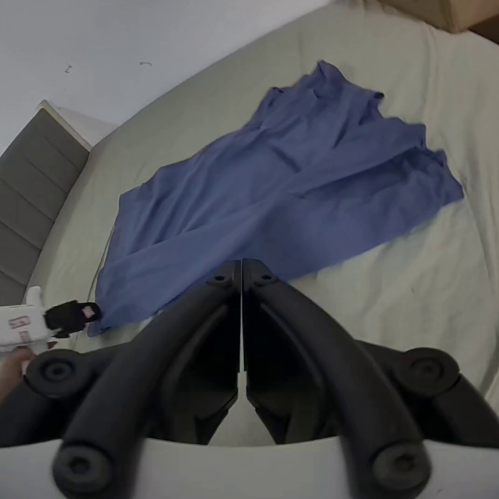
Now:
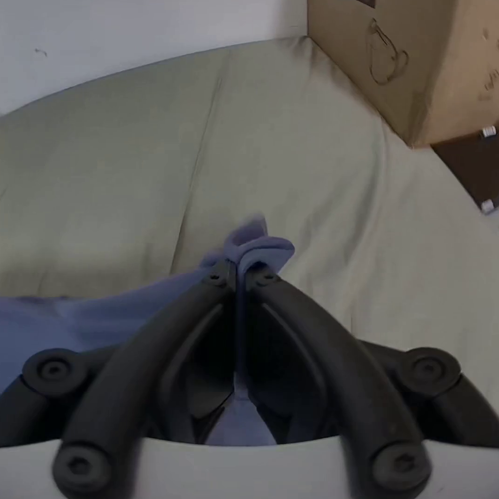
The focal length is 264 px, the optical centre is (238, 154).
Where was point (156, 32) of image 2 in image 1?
[237, 23]
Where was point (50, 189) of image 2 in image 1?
[191, 139]
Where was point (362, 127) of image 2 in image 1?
[413, 32]
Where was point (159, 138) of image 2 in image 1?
[269, 82]
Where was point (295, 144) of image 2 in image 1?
[368, 54]
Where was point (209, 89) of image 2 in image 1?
[294, 45]
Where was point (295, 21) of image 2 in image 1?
out of view
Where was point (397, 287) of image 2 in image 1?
[464, 107]
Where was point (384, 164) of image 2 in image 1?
[434, 47]
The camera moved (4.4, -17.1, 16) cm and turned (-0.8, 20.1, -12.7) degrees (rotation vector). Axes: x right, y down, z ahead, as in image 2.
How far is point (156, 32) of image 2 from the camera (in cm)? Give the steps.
Match in image 1: (237, 23)
Lens distortion: too large to triangulate
Depth ~ 76.7 cm
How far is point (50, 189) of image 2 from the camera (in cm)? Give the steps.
Match in image 1: (191, 139)
Lens distortion: too large to triangulate
Depth ~ 44.7 cm
